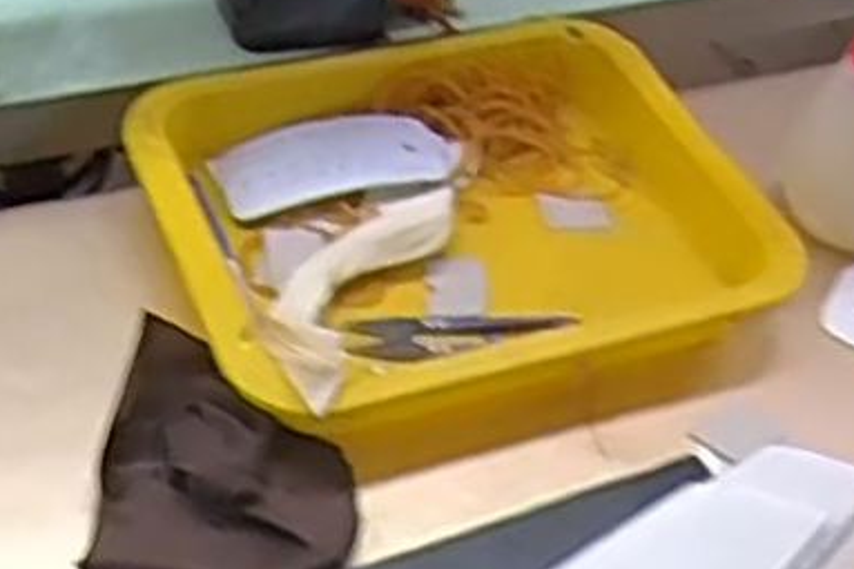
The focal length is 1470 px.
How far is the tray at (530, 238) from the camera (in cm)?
64.3
